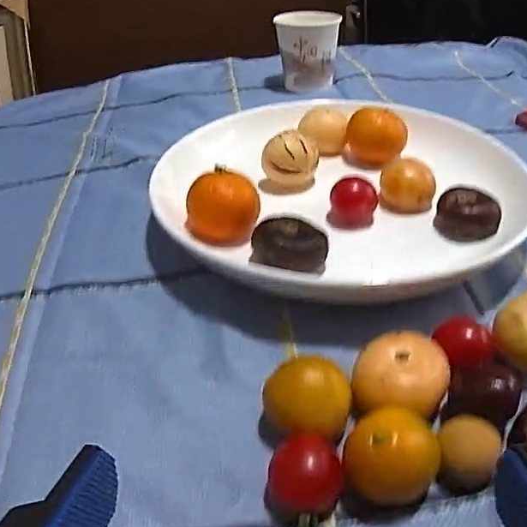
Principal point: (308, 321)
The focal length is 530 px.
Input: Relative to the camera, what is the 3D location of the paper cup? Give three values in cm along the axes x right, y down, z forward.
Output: (0.6, -28.2, 48.6)
